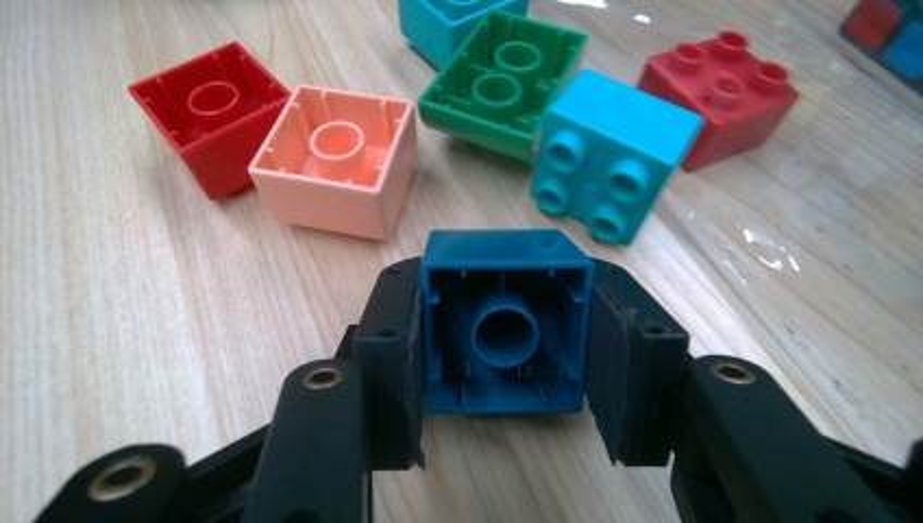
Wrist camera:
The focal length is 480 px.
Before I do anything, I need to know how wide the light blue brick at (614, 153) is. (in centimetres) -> Approximately 3.1cm.
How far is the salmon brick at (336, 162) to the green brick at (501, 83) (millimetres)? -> Approximately 51mm.
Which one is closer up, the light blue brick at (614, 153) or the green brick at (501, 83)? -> The light blue brick.
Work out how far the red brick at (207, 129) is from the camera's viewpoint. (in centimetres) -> Approximately 12.4cm.
